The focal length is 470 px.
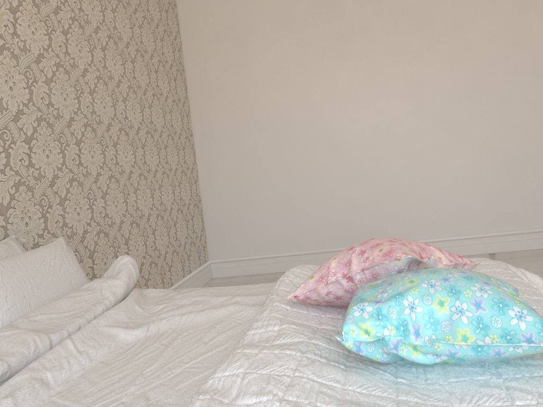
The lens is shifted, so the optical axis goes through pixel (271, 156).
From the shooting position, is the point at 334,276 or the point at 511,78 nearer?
the point at 334,276

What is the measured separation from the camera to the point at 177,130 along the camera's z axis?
3.78m

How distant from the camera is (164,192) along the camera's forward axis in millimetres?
3378

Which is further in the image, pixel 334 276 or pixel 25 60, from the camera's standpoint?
pixel 25 60

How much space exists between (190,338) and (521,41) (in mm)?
3558

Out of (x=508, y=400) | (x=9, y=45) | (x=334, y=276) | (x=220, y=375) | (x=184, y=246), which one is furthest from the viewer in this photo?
(x=184, y=246)

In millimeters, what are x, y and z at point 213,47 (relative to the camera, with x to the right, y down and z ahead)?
(-510, -959, 4113)

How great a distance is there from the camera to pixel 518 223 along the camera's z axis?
3660mm

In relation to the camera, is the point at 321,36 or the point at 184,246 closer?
the point at 184,246

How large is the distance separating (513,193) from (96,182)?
3.06 m

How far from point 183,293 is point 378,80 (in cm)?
277

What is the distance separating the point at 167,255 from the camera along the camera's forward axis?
3281mm

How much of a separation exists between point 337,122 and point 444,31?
112 centimetres

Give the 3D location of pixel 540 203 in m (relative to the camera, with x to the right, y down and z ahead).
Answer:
(2.09, 0.36, 3.63)

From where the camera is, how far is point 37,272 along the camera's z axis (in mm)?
1519

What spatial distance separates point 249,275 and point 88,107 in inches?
82.9

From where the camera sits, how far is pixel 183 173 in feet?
12.5

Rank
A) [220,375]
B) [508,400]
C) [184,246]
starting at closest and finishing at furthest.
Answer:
1. [508,400]
2. [220,375]
3. [184,246]

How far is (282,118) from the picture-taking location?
3998 millimetres

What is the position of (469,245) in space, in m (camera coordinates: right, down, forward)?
(1.57, 0.70, 3.71)

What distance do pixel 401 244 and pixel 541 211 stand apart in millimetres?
3131

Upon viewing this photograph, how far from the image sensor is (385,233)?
3840mm

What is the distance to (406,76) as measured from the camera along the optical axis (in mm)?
3813
